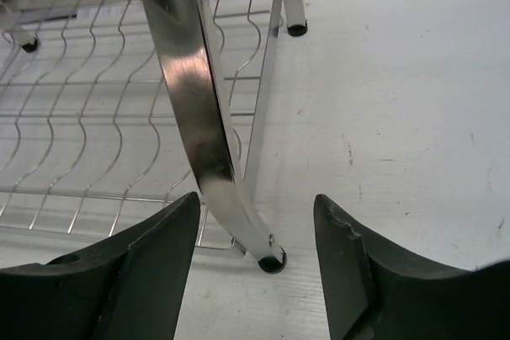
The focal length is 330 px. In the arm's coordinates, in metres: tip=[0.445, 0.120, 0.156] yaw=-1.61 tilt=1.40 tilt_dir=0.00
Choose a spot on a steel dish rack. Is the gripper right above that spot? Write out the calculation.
Steel dish rack: pixel (96, 158)
Going straight down, the gripper lands at: (295, 267)
Offset right in the picture ≈ -0.212 m
Offset up in the picture ≈ 0.120 m
Picture right, in the arm's axes = (cos(yaw), sin(yaw)) = (cos(-1.61), sin(-1.61)) = (-0.039, -0.999)
Picture up, in the arm's axes = (-sin(yaw), cos(yaw)) = (0.999, -0.039)
Move = offset right * picture right + offset up * picture up = -0.212 * (-0.039, -0.999) + 0.120 * (0.999, -0.039) = (0.128, 0.207) m
Goal = tip + move = (0.445, 0.120) + (0.128, 0.207) = (0.573, 0.327) m
Distance to move = sqrt(0.128^2 + 0.207^2) = 0.243 m
Lined up (within 0.02 m)? 0.243 >= 0.02, so no
